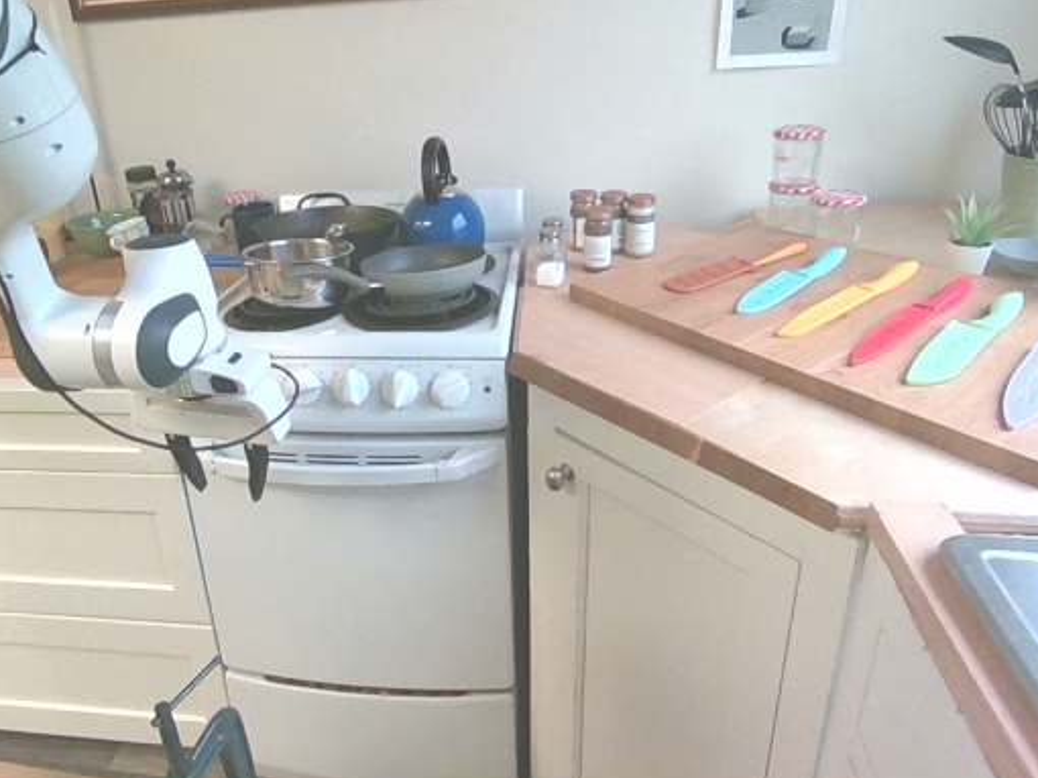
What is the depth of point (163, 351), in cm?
78.1
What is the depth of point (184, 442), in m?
0.995
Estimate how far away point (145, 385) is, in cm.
78.7
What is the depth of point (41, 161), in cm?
62.6
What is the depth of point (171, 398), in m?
0.953
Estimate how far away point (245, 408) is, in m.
0.919
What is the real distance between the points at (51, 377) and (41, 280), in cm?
9.9
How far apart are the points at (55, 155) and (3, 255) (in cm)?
15.0
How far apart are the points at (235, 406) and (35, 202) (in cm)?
35.3
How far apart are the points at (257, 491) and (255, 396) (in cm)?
16.1
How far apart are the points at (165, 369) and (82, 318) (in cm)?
9.7
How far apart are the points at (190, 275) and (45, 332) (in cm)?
15.0
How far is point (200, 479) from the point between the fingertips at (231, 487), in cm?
4.1
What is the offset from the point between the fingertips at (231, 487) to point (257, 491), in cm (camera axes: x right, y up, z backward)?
3.9, 0.1, 3.1
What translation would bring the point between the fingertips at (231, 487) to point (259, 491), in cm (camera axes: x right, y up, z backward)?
4.2, 0.2, 3.2
